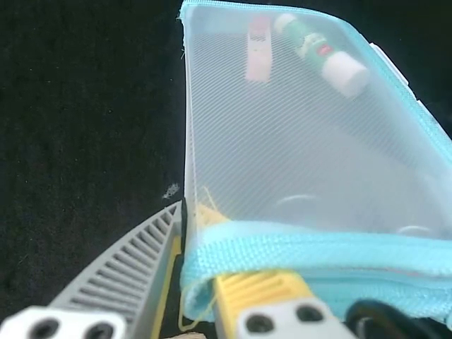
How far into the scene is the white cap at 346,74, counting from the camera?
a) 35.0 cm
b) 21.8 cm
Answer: b) 21.8 cm
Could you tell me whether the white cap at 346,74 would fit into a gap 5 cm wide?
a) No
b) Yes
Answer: b) Yes
